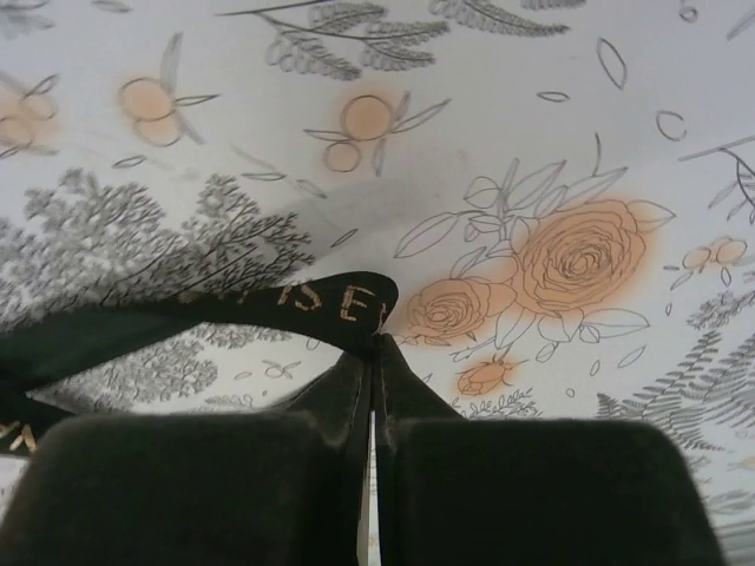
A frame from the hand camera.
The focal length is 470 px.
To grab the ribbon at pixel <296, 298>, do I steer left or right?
left
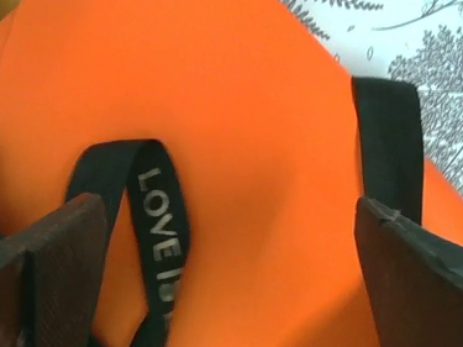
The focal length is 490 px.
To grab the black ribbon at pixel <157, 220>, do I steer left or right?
left
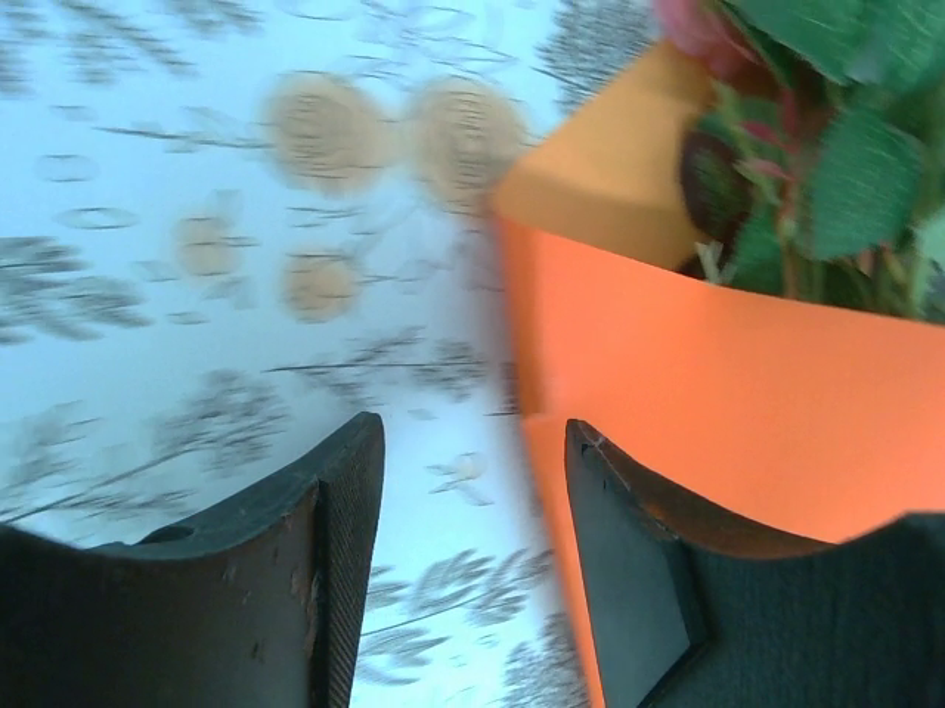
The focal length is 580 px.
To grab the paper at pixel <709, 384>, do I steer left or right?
right
